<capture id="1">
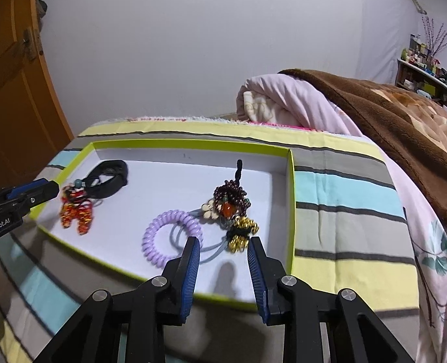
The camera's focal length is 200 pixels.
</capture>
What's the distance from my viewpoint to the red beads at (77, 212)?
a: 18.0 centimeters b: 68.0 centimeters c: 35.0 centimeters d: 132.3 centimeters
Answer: a
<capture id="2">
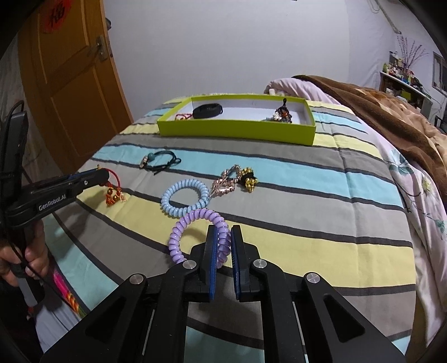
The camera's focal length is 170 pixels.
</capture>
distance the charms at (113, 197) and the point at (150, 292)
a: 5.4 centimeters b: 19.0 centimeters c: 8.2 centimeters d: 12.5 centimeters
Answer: b
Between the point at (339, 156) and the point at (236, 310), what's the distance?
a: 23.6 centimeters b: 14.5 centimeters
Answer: a
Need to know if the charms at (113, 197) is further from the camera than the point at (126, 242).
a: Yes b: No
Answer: a
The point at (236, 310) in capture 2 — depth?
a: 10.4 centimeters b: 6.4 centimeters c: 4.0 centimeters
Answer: a
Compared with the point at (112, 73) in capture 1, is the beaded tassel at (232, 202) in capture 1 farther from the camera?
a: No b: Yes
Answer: a
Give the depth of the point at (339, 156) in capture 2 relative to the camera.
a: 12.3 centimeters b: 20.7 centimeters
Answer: b
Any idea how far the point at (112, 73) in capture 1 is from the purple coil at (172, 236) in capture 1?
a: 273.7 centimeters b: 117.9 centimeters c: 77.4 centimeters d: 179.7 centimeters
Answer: b
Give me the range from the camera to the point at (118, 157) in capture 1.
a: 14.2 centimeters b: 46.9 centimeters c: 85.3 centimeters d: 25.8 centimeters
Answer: d
